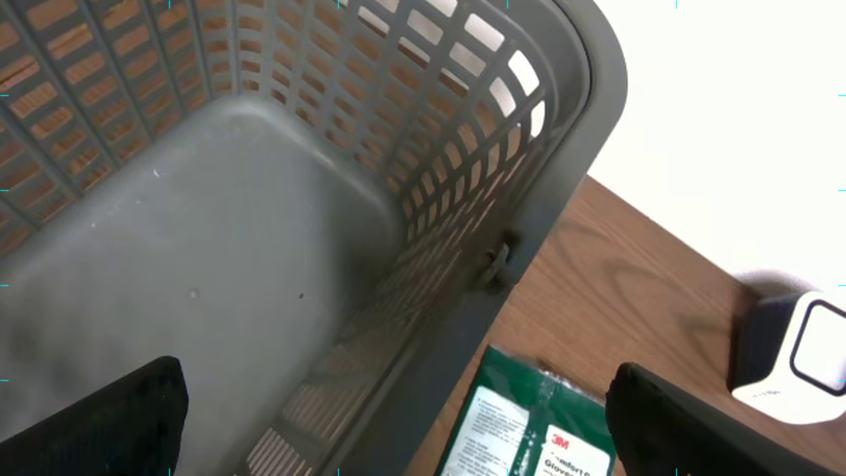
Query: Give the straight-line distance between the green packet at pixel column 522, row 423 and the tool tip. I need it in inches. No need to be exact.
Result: Distance is 14 inches.
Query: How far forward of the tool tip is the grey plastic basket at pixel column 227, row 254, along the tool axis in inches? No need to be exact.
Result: Roughly 11 inches.
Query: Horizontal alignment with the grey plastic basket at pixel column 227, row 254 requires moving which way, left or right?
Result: left
